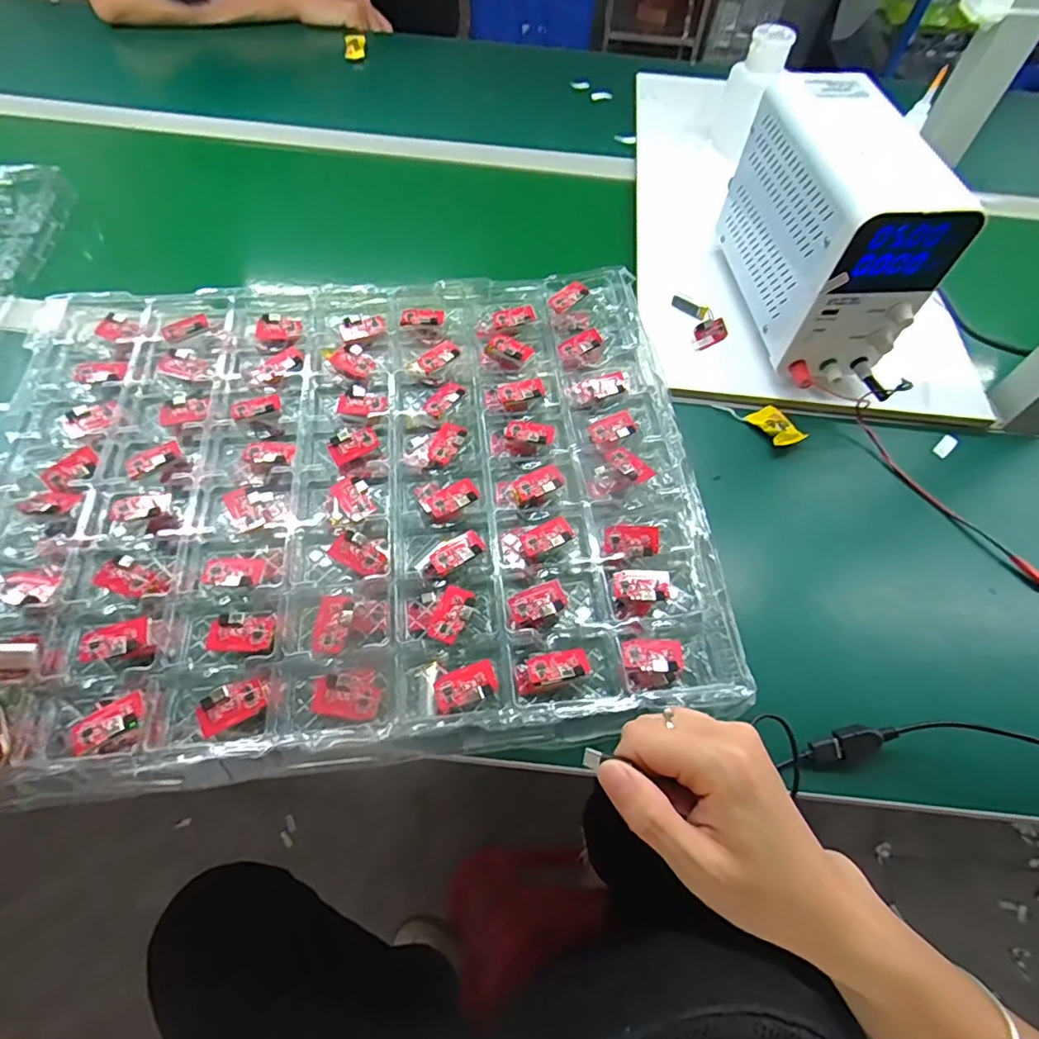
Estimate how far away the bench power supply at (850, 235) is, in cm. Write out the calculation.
Opposite edges: (899, 111), (766, 351)
True size ≈ 22.1 cm
Size in the image = √((899 − 766)² + (351 − 111)²) = 274 px
Focal length ≈ 560 px
Distance = focal length × true size / size in the image = 560 × 22.1 / 274 = 45.2 cm
